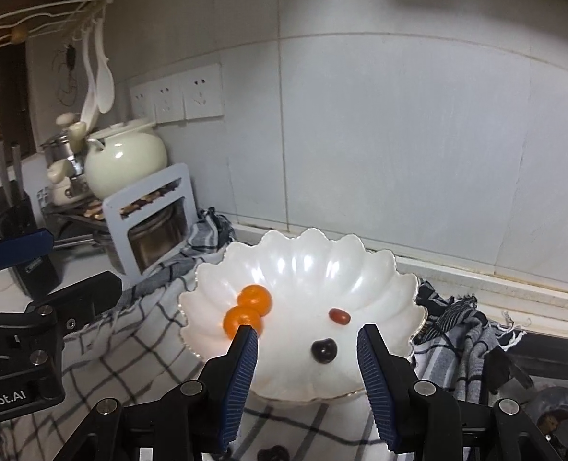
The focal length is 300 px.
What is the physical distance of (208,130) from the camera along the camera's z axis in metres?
0.486

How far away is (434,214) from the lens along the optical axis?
369 mm

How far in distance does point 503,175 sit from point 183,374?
46.9 centimetres

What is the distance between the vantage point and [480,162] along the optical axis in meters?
0.307

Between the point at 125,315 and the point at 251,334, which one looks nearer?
the point at 251,334

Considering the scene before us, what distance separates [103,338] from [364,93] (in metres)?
0.492

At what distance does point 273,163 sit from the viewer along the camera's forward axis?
457 mm

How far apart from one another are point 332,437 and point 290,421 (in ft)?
0.150

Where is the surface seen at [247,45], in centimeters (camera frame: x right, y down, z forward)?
(-5.9, -27.9, 38.1)

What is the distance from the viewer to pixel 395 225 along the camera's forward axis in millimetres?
408

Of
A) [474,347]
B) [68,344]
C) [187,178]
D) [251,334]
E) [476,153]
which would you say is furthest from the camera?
[187,178]

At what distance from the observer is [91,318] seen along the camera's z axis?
0.108 meters

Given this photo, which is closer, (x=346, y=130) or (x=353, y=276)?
(x=346, y=130)

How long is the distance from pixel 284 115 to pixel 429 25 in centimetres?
24.1

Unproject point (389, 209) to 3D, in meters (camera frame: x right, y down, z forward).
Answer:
(0.150, -0.031, 0.401)

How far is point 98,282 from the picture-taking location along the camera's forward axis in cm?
11.7

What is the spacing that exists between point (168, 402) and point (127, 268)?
415 mm

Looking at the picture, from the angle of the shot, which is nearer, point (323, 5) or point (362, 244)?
point (323, 5)

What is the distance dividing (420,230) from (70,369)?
53.4cm

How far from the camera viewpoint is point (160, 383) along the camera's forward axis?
294 millimetres

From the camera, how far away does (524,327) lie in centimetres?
30.4

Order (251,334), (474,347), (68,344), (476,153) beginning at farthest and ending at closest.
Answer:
1. (68,344)
2. (476,153)
3. (474,347)
4. (251,334)

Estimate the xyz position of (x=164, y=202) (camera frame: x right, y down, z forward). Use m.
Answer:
(-0.204, -0.050, 0.473)
